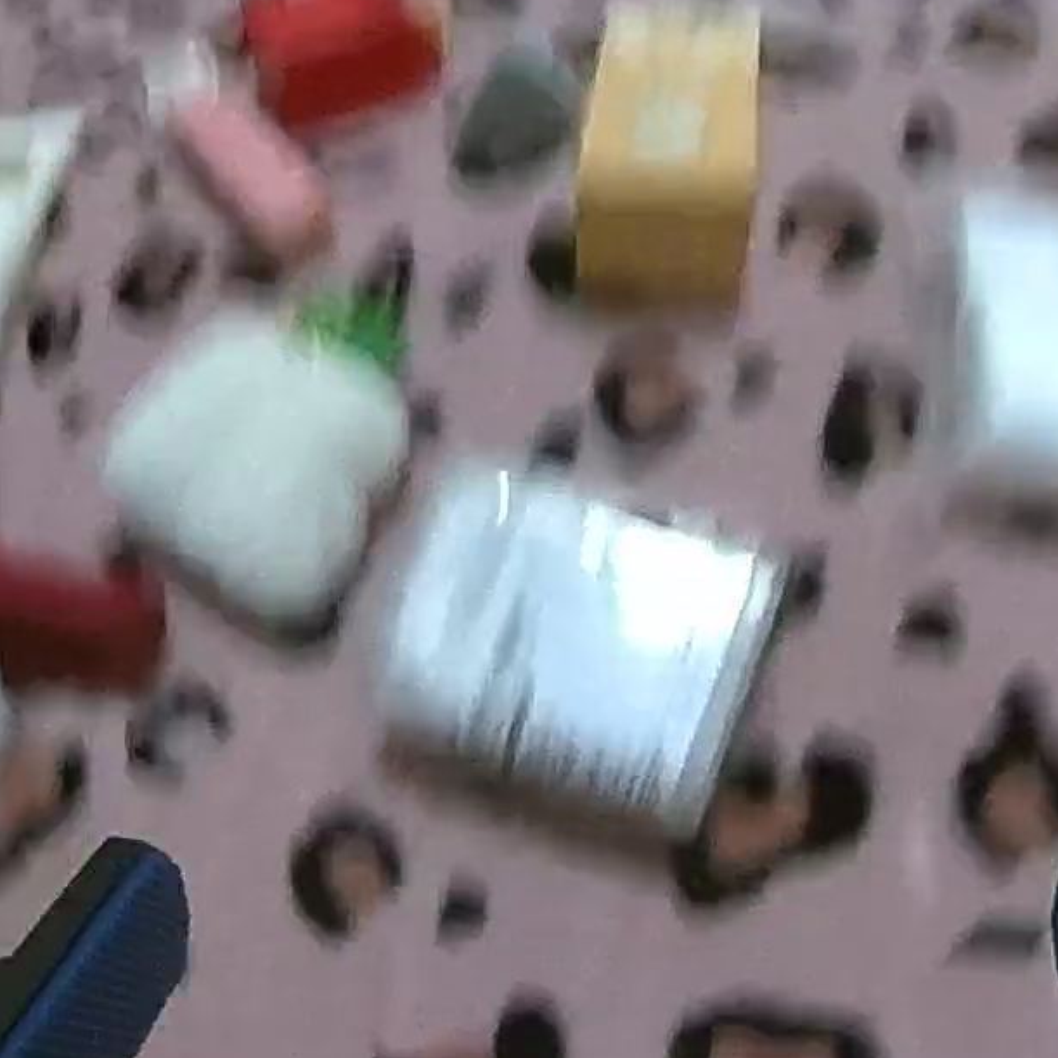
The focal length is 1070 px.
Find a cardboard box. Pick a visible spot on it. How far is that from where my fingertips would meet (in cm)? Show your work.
Where the fingertips would meet: at (622, 824), depth ≈ 12.9 cm
Cardboard box: at (669, 135), depth ≈ 26.0 cm
Forward = object depth - fingertip depth = 26.0 - 12.9 = 13.1 cm
Right of the fingertips ≈ 1.3 cm
Down from the fingertips ≈ -13.8 cm
Total distance = √(forward² + right² + down²) = √(13.1² + 1.3² + (-13.8)²) = 19.1 cm
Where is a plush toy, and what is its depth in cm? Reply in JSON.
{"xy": [265, 440], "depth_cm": 24.2}
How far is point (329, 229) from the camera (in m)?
0.300
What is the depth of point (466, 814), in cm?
22.9
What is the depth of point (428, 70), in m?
0.339
